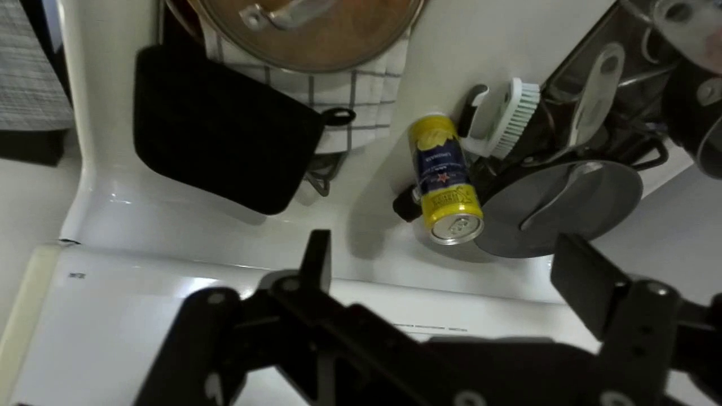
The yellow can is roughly 5.9 centimetres across.
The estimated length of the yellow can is 14.9 centimetres.
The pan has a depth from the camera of 55.5 centimetres.
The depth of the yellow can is 42.0 centimetres.
